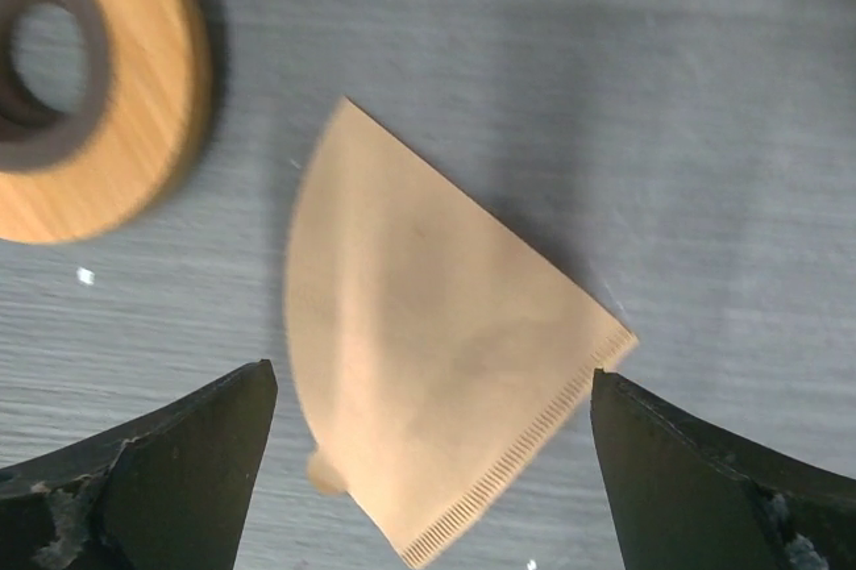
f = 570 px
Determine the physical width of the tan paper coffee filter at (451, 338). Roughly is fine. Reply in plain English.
The span of the tan paper coffee filter at (451, 338) from edge to edge is 4 inches.
